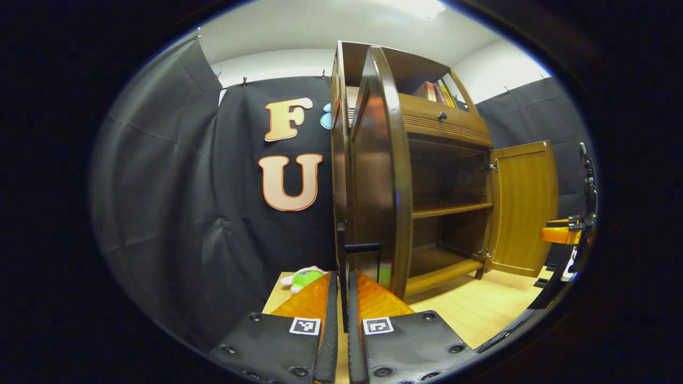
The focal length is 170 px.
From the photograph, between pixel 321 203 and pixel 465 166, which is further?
pixel 321 203

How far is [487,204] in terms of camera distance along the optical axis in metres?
0.459

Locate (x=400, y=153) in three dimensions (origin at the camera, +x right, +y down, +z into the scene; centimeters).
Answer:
(4.9, -3.8, 13.0)

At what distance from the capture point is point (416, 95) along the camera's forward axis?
2.351ft

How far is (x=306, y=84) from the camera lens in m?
0.910

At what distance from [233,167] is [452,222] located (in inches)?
49.10

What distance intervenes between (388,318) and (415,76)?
42.65 inches

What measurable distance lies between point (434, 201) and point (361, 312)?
895 millimetres

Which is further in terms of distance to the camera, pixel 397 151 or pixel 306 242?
pixel 306 242

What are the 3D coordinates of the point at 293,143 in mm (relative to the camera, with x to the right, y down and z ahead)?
(-261, -317, 880)

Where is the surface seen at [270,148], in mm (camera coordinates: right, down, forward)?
(-394, -292, 870)

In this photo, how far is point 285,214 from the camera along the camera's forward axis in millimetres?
879

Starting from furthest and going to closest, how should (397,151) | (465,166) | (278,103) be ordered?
1. (278,103)
2. (465,166)
3. (397,151)

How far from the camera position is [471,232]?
586mm

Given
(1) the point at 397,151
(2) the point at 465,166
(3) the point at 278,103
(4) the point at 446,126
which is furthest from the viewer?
(3) the point at 278,103

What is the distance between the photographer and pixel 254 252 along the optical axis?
84.6 cm

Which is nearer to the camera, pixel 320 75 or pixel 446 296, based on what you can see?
pixel 446 296

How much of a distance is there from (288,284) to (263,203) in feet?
1.648

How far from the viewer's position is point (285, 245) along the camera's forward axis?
883 mm

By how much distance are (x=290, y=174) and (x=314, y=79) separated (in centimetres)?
78.7

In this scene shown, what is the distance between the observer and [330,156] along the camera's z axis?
0.878 meters

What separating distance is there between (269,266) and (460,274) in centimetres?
97.8

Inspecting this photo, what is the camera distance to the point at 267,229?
2.852ft
